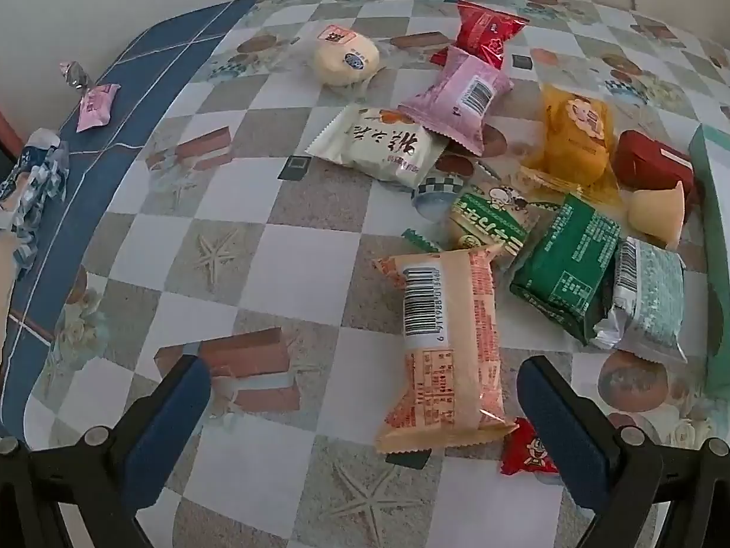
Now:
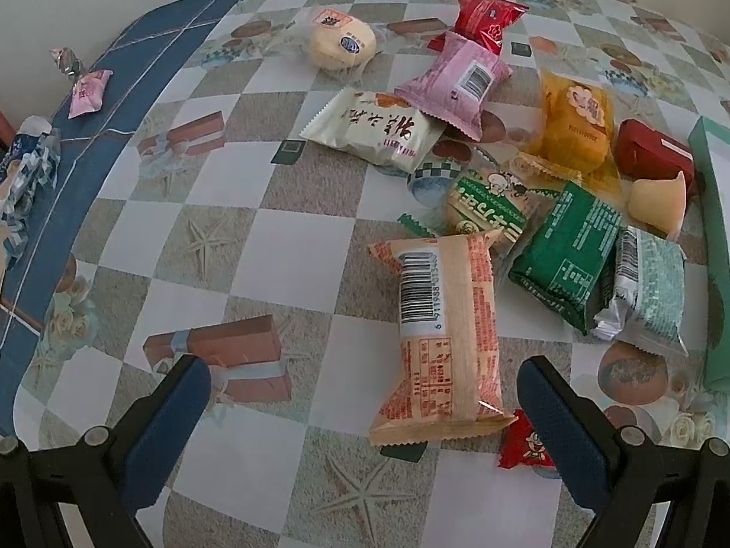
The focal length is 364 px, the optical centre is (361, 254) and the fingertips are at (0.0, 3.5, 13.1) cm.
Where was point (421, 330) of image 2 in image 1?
[425, 342]
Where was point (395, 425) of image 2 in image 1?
[400, 433]
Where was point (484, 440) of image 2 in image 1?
[486, 447]
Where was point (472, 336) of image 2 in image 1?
[473, 347]
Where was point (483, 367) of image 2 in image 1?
[484, 376]
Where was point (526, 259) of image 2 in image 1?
[527, 272]
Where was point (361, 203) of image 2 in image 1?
[367, 218]
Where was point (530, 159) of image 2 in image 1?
[530, 172]
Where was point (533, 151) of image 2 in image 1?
[534, 165]
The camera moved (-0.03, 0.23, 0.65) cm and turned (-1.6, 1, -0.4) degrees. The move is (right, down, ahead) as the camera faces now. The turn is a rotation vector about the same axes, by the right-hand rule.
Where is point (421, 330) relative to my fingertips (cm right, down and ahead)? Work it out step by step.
Match in image 1: (425, 342)
Lens distortion: small
With the camera's turn undone = (425, 342) rotated by (1.6, -1, 0.4) degrees = (418, 331)
Disparity in x = 418 - 421 = -3 px, too small to triangulate
Depth by eye ≈ 14.5 cm
Right of the camera = (x - centre x) × depth / focal length = (421 - 361) × 14.5 / 364 = 2.4 cm
Down from the camera = (y - centre y) × depth / focal length = (330 - 254) × 14.5 / 364 = 3.0 cm
From the fingertips = (right, down, depth) - fingertips = (2.4, 3.0, 14.5) - (0.0, 3.5, 13.1) = (2.4, -0.5, 1.4) cm
Is that point where the fingertips would close? maybe
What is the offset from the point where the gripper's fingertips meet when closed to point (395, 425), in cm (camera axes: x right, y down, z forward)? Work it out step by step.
Match in image 1: (400, 433)
Lens distortion: too large to triangulate
Depth by eye ≈ 14.2 cm
Right of the camera ≈ 1.5 cm
Down from the camera ≈ 7.2 cm
From the fingertips = (right, down, depth) - fingertips = (1.5, 7.2, 14.2) - (0.0, 3.5, 13.1) = (1.5, 3.7, 1.1) cm
Is that point where the fingertips would close? no
